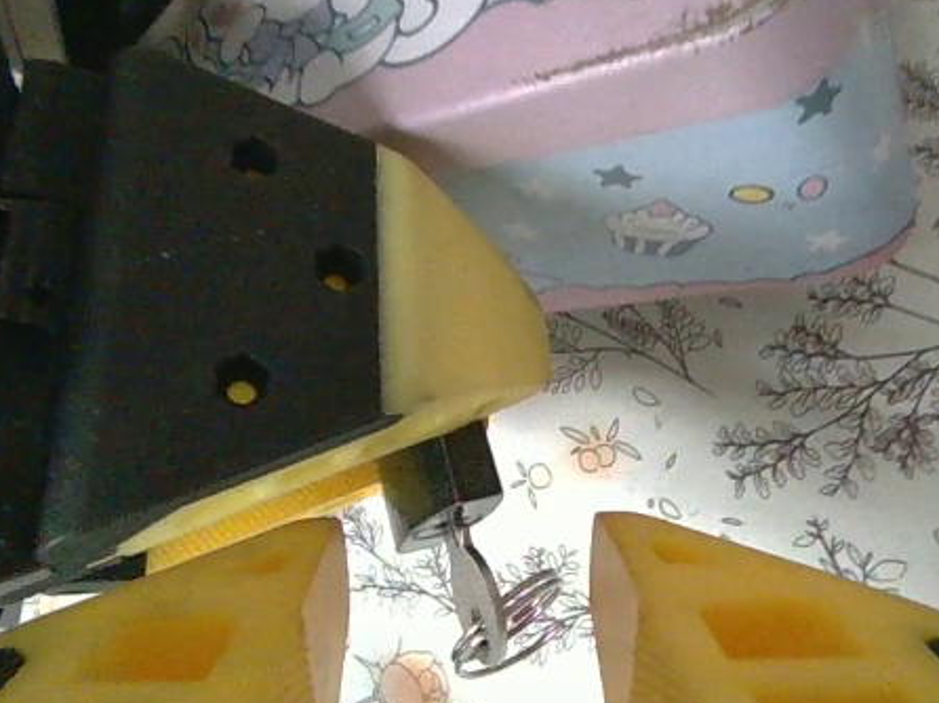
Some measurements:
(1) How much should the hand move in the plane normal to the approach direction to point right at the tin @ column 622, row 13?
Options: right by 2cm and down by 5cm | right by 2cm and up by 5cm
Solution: right by 2cm and up by 5cm
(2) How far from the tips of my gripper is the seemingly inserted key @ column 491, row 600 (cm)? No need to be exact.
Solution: 3cm
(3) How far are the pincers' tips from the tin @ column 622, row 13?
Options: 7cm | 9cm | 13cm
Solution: 7cm
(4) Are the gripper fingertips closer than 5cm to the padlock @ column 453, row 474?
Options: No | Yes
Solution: Yes
